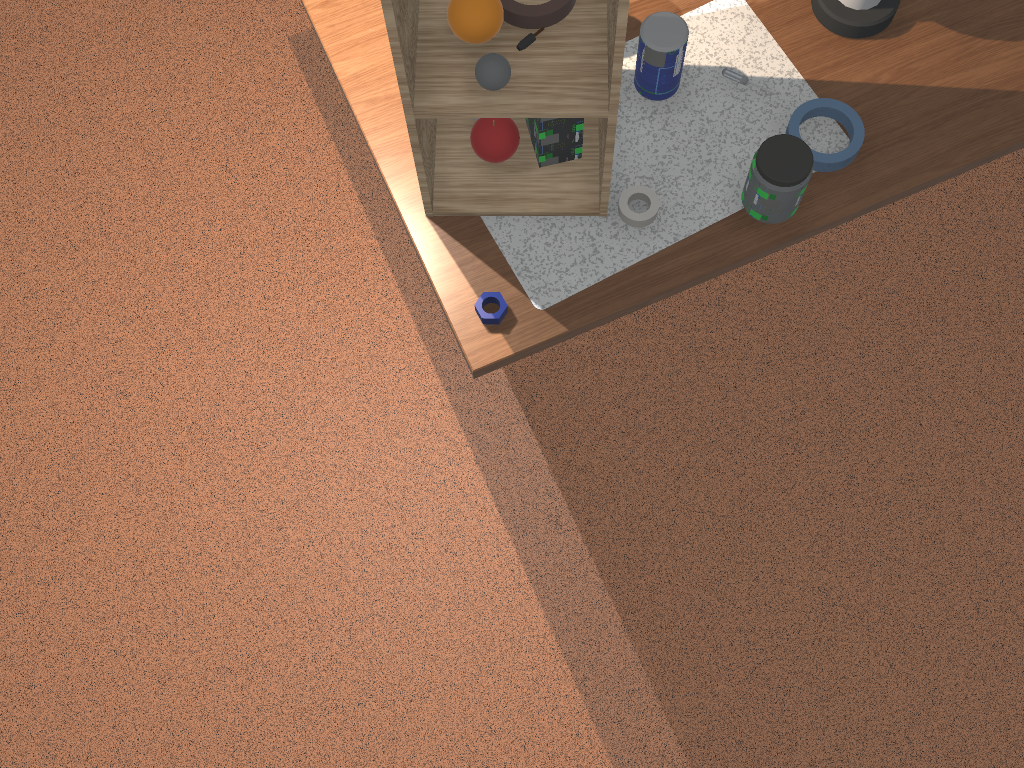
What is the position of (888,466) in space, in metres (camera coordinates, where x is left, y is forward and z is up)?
(-0.786, 2.357, -0.172)

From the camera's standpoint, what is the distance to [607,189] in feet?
4.91

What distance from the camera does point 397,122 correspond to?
5.345 feet

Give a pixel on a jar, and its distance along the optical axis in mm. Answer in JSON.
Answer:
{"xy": [777, 178], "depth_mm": 1451}

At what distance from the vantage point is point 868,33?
164.3 cm

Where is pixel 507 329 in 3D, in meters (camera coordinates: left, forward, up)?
(0.006, 1.513, 0.073)

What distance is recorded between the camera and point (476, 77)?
1.32 meters

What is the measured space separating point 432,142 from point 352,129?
1.18m

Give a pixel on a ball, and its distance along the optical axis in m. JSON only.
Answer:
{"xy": [492, 71], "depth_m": 1.308}

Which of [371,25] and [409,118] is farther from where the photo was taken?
[371,25]

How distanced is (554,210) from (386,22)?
1.466ft

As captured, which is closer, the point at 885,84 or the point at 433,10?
the point at 433,10

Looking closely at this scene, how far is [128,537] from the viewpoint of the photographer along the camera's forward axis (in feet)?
7.71

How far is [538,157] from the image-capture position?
1.56 metres

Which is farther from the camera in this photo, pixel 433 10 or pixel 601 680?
pixel 601 680

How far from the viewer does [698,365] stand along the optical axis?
8.024 feet

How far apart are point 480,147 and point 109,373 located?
1.29 meters

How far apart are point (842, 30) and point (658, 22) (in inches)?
12.02

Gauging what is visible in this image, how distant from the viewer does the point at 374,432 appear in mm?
2415
